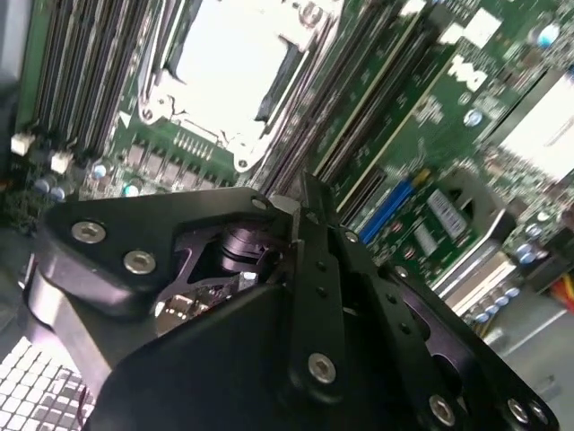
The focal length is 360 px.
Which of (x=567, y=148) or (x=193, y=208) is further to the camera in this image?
(x=567, y=148)

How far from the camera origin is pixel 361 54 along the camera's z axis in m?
0.168

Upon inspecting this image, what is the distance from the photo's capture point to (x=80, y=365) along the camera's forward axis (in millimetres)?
68

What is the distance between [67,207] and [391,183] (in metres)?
0.169

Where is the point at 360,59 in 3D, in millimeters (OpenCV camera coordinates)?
(36, -73, 169)

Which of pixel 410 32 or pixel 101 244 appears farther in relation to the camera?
pixel 410 32

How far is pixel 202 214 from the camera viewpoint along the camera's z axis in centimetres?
9.8

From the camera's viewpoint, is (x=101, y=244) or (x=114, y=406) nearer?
(x=114, y=406)

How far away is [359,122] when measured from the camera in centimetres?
18.4

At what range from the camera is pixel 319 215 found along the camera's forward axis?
14.1 centimetres

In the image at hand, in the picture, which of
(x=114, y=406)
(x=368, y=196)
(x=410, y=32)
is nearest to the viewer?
(x=114, y=406)

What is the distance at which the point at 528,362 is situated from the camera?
0.725ft

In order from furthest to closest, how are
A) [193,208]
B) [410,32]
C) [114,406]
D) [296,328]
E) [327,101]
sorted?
1. [327,101]
2. [410,32]
3. [193,208]
4. [296,328]
5. [114,406]

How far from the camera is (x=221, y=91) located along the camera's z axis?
0.571ft

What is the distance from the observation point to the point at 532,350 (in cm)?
22.2

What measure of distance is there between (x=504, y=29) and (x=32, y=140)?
239mm

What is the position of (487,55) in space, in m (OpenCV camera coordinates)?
(0.097, -0.076, 0.169)

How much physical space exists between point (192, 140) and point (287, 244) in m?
0.104

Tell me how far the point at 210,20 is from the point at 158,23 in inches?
1.01

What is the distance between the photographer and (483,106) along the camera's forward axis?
0.594 ft

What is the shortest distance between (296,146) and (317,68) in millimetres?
41

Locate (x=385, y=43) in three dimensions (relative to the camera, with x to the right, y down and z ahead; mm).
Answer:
(47, -79, 165)

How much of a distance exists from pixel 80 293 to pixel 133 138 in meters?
0.144
